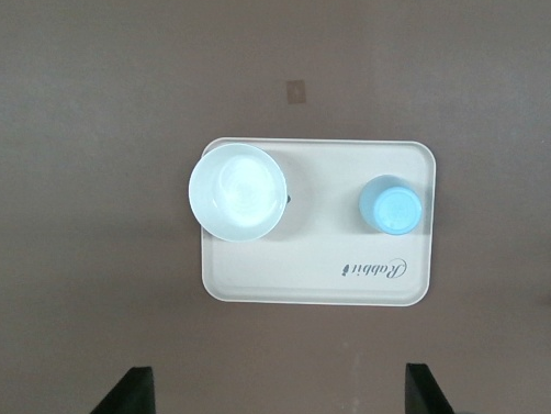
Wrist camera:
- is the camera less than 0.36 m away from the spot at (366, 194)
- No
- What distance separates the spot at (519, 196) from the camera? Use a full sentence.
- The spot at (519, 196) is at a depth of 0.537 m.
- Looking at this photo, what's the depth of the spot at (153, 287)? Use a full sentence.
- The z-distance from the camera to the spot at (153, 287) is 0.603 m.
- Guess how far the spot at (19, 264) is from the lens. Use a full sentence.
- The distance between the lens and the spot at (19, 264) is 0.620 m.
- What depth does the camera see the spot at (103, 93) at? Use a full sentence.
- The z-distance from the camera to the spot at (103, 93) is 0.582 m.
